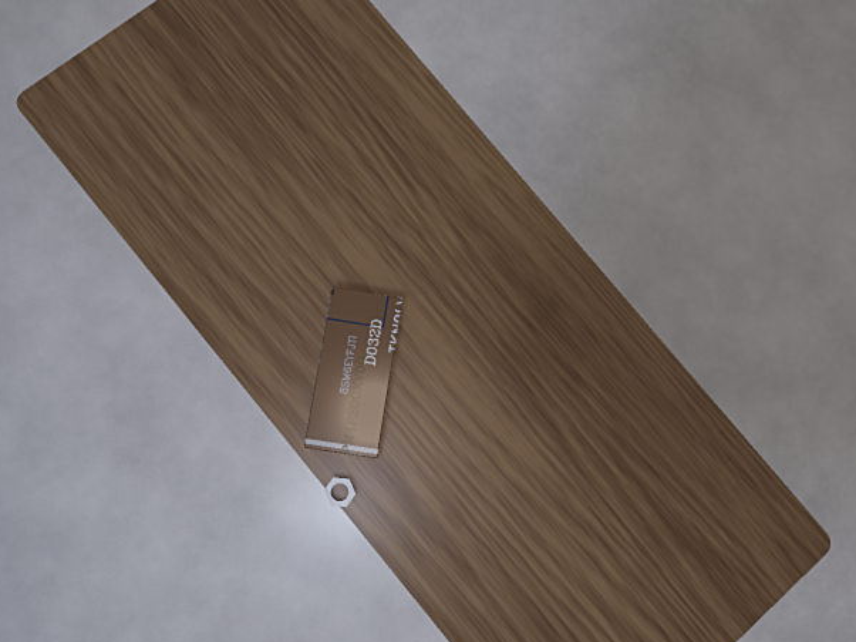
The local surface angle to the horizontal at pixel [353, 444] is 0 deg.
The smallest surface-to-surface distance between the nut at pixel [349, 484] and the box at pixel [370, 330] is 1.7 cm.
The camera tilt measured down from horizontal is 80 deg.
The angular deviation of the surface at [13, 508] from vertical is 90 deg.
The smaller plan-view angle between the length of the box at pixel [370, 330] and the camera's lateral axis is 81 deg.
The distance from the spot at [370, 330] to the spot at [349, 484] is 10.8 cm.
